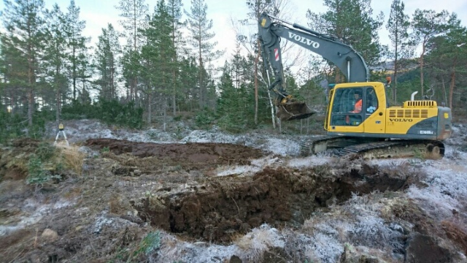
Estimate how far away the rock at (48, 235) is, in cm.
285.0
